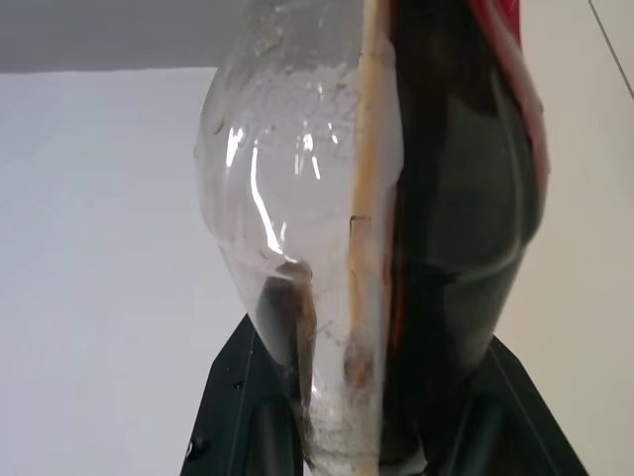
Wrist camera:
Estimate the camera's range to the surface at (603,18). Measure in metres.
Somewhere near 0.311 m.
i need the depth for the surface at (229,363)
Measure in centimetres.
Estimated at 6.8 cm.
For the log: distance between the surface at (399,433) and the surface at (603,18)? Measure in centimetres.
Around 38.9 cm.
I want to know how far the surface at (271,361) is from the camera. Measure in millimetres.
That's 66 mm.
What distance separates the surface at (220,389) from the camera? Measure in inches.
Close to 2.5 in.
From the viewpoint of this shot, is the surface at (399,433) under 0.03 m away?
no
